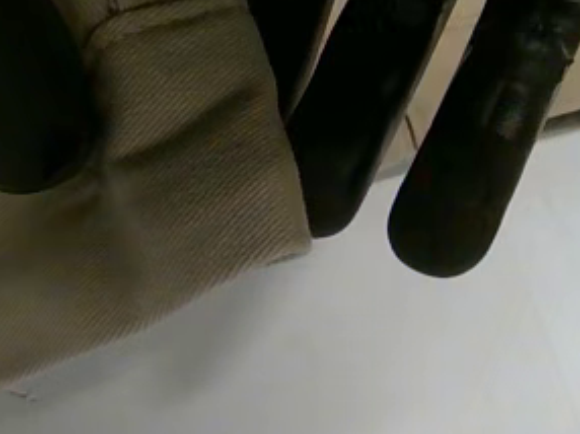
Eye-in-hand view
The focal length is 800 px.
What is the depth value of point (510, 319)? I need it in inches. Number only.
10.2
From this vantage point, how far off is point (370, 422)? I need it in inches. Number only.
8.5
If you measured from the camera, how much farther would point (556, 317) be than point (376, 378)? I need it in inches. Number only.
1.9
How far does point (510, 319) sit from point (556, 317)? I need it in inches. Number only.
0.9
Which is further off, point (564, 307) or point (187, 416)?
point (564, 307)
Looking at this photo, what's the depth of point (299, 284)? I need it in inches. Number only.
8.5
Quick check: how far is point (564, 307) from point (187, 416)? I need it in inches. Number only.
5.7
